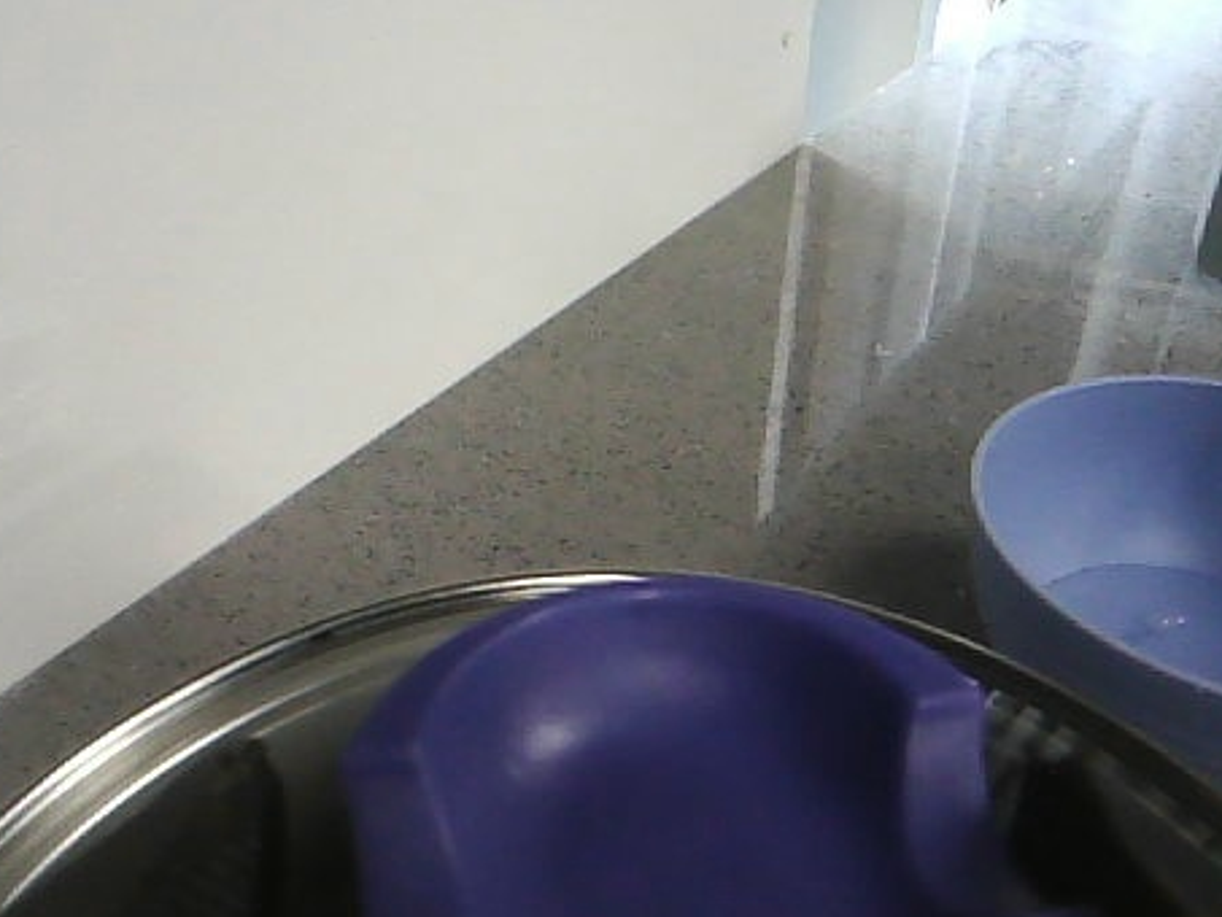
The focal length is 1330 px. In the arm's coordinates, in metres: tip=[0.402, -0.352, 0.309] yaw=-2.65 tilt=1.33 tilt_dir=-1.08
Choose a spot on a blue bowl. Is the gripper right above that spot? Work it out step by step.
Blue bowl: at (700, 912)
Spot straight below the gripper: (647, 839)
Gap right in the picture ≈ 0.005 m
Gap up in the picture ≈ -0.007 m
Picture right, in the arm's axes = (cos(yaw), sin(yaw)) = (cos(-2.65), sin(-2.65)) = (-0.882, -0.472)
Picture up, in the arm's axes = (-sin(yaw), cos(yaw)) = (0.472, -0.882)
Move = gap right × picture right + gap up × picture up = 0.005 × (-0.882, -0.472) + (-0.007) × (0.472, -0.882) = (-0.008, 0.004) m
Goal = tip + move = (0.402, -0.352) + (-0.008, 0.004) = (0.394, -0.348) m
Distance to move = √((-0.008)² + 0.004²) = 0.009 m
Lined up (within 0.02 m)? 0.009 < 0.02, so yes
